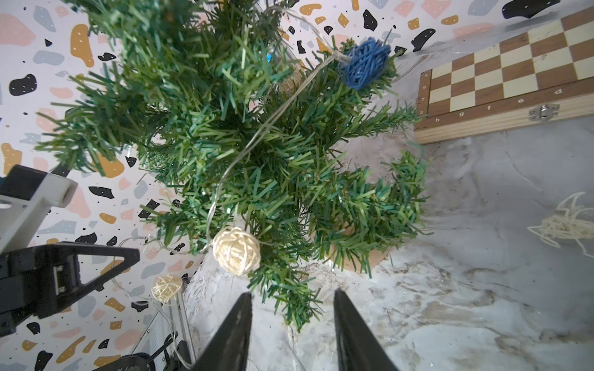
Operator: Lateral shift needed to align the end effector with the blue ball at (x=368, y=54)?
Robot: Right: 1.8 inches.
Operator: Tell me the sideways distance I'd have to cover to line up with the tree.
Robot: Left: 2.1 inches.
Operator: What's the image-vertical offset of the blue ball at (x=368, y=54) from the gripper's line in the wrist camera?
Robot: Up: 3.8 inches.
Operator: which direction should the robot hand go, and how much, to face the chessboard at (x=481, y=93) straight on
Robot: Right: 9.3 inches / up: 2.6 inches.
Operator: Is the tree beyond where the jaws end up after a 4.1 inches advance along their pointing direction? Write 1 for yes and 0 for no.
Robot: 0
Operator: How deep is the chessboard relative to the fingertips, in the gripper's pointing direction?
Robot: 8.7 inches.
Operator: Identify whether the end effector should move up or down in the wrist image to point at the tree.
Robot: Up.
